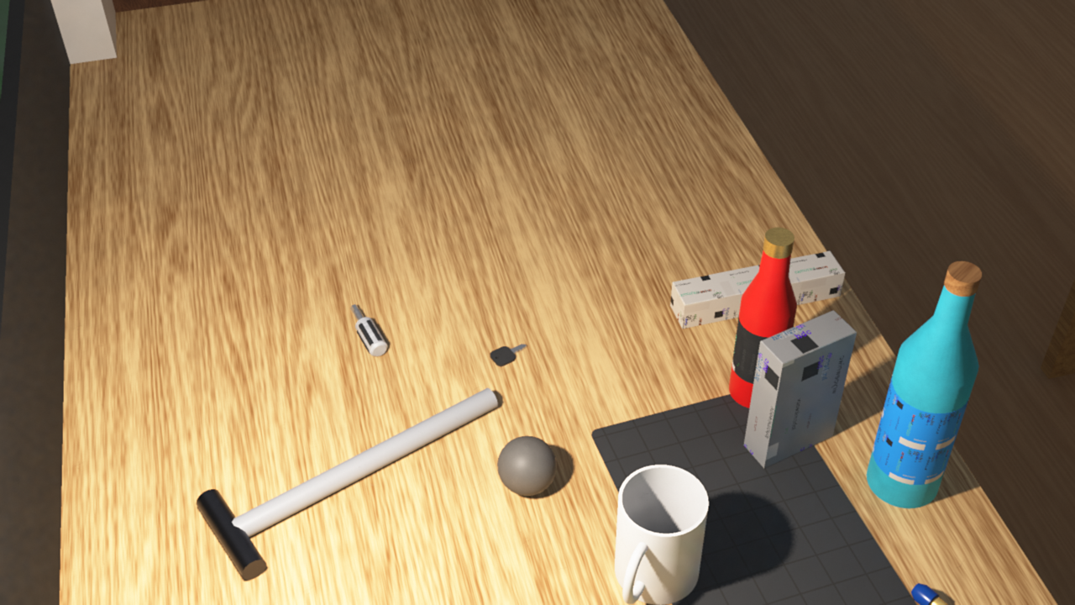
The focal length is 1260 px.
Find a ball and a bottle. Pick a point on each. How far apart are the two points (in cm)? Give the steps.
Ball: at (527, 465), depth ≈ 130.4 cm
Bottle: at (762, 311), depth ≈ 133.5 cm
Offset in the image plane ≈ 29.6 cm
Depth offset = 133.5 - 130.4 = 3.1 cm
Distance = √(offset in the image plane² + depth offset²) = √(29.6² + 3.1²) = 29.8 cm
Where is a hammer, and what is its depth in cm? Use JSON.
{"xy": [327, 483], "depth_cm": 133.1}
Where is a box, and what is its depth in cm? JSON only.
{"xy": [730, 286], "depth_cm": 152.4}
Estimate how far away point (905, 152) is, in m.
3.217
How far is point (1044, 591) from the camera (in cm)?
125.3
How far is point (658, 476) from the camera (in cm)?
123.8
